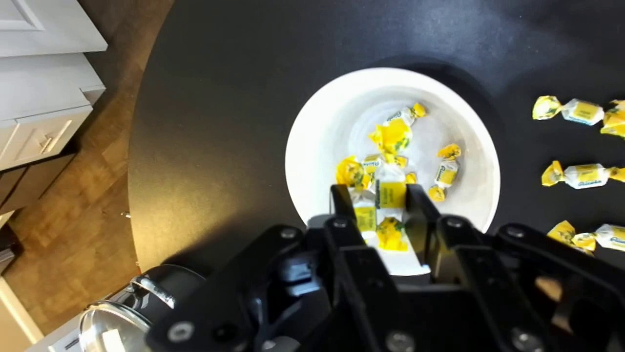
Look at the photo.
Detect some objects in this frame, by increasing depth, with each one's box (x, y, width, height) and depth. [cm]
white bowl: [285, 68, 215, 163]; 31.1 cm
black pot: [80, 264, 125, 88]; 51.5 cm
glass pot lid: [80, 301, 70, 51]; 51.6 cm
white cabinet: [0, 0, 107, 57]; 127.1 cm
white cabinet: [0, 120, 17, 33]; 129.4 cm
white cabinet: [0, 106, 92, 63]; 150.3 cm

